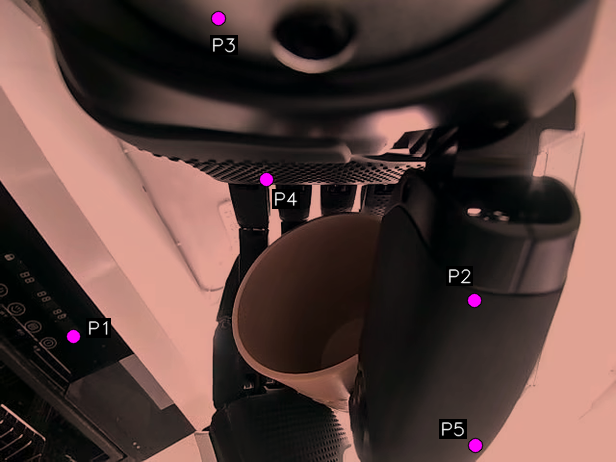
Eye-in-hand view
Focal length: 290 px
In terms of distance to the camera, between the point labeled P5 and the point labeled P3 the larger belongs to the point labeled P5.
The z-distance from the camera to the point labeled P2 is 0.056 m.
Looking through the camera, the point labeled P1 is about 0.350 m away.
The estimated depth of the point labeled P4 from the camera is 0.098 m.
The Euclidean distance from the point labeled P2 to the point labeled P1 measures 0.451 m.
